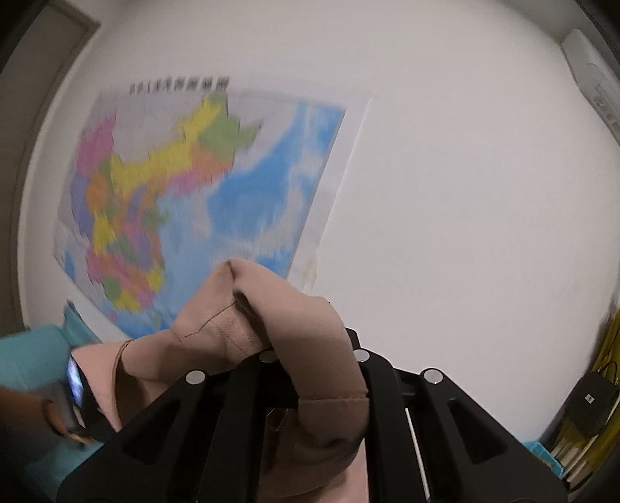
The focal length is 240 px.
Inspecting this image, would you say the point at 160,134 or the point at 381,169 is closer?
the point at 381,169

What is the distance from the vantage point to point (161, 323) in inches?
17.16

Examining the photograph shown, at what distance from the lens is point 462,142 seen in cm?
36.5

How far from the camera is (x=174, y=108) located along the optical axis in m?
0.459

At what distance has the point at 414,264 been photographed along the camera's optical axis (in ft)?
1.220

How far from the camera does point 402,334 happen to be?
36.8 centimetres

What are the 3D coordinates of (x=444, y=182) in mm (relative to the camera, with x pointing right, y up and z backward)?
(246, 120, -369)

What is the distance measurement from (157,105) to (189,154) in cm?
24.7

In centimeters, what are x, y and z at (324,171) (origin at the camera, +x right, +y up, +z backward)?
(2.9, 13.2, -39.6)

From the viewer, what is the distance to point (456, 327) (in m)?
0.355

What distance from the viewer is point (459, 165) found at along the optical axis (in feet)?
1.199

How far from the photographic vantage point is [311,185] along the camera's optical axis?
0.398m

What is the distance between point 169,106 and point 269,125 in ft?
1.039

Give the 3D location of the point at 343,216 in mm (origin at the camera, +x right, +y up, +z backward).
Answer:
(59, 54, -390)

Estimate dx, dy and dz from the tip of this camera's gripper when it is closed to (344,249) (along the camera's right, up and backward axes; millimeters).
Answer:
(59, 36, -259)

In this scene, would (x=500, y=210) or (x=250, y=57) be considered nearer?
(x=500, y=210)

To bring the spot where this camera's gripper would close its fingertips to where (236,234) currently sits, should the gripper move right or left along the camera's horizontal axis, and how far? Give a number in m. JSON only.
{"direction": "left", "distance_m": 0.128}

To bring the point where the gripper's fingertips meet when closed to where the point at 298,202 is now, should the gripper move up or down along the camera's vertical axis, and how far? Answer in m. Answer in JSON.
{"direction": "up", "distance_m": 0.115}

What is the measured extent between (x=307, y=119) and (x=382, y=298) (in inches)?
13.69

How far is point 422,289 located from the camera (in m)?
0.368

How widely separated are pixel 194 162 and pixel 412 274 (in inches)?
18.51

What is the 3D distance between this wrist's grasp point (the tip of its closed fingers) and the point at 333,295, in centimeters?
26.4

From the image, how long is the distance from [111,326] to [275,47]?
843 millimetres

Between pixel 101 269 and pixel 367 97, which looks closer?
pixel 367 97

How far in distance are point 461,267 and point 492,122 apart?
342 mm
